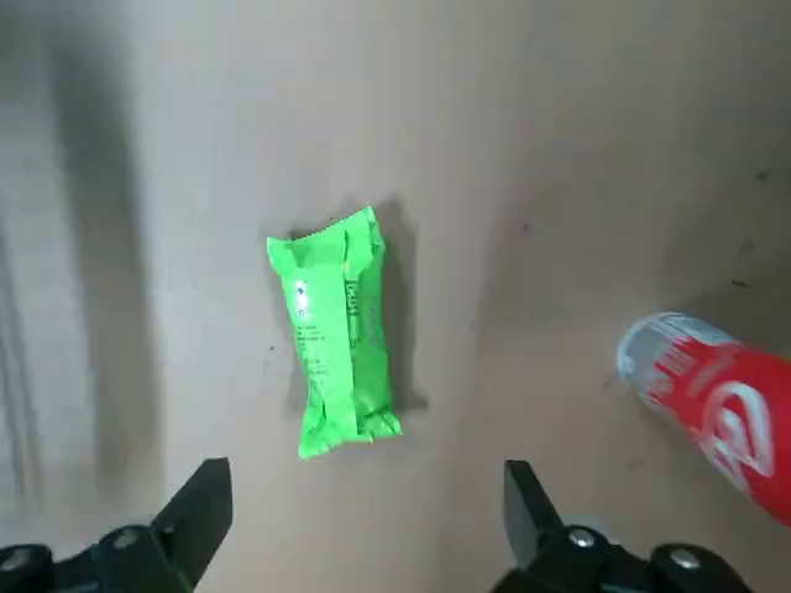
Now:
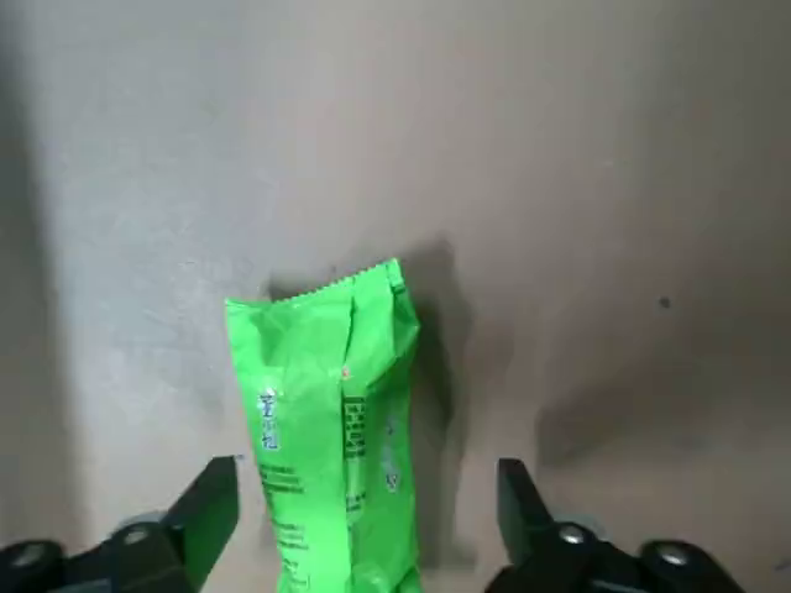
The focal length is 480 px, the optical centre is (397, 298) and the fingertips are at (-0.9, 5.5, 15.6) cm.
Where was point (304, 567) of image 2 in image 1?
[326, 384]
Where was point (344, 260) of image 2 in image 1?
[336, 212]
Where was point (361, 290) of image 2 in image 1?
[350, 226]
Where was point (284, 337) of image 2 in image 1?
[306, 256]
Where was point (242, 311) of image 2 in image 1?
[280, 243]
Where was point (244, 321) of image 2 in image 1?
[281, 247]
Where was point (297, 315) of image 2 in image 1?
[311, 245]
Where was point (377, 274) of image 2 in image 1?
[359, 216]
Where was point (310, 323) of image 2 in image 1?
[321, 247]
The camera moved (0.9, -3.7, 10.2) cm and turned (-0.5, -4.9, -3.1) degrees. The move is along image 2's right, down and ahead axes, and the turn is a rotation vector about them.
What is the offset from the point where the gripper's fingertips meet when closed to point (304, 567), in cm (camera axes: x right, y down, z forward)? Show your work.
Match in image 1: (326, 384)
Lens distortion: small
Without the rotation = (326, 384) rotated by (0.5, 4.9, 3.1) degrees = (363, 376)
Shift in y = 376 − 567 = -191 px
Pixels from centre = 376 − 298 = 78 px
Depth = (focal length × move down − pixels from centre × move ahead) ÷ shift = (480 × (-3.7) − 78 × 10.2) ÷ (-191) = (-1776 − 795.6) ÷ (-191) = -2571.6 ÷ (-191) = 13.5 cm
Right of the camera = (x − centre x) × depth ÷ focal length = (304 − 397) × 13.5 ÷ 480 = -2.6 cm
Down from the camera = (y − centre y) × depth ÷ focal length = (567 − 298) × 13.5 ÷ 480 = 7.6 cm
Offset = (right, down, depth) − fingertips = (-2.6, 7.6, 13.5) − (-0.9, 5.5, 15.6) = (-1.7, 2.1, -2.1) cm
Would the fingertips close on that exact spot? no
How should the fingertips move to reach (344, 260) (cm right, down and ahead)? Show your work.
Match in image 1: (336, 212)
Lens distortion: small
Without the rotation = (336, 212) rotated by (0.5, 4.9, 3.1) degrees = (382, 206)
Shift in y = 206 − 260 = -54 px
Pixels from centre = 206 − 298 = -92 px
Depth = (focal length × move down − pixels from centre × move ahead) ÷ shift = (480 × (-3.7) − (-92) × 10.2) ÷ (-54) = (-1776 − (-938.4)) ÷ (-54) = -837.6 ÷ (-54) = 15.5 cm
Right of the camera = (x − centre x) × depth ÷ focal length = (344 − 397) × 15.5 ÷ 480 = -1.7 cm
Down from the camera = (y − centre y) × depth ÷ focal length = (260 − 298) × 15.5 ÷ 480 = -1.2 cm
Offset = (right, down, depth) − fingertips = (-1.7, -1.2, 15.5) − (-0.9, 5.5, 15.6) = (-0.8, -6.7, -0.1) cm
Would the fingertips close on that exact spot? no
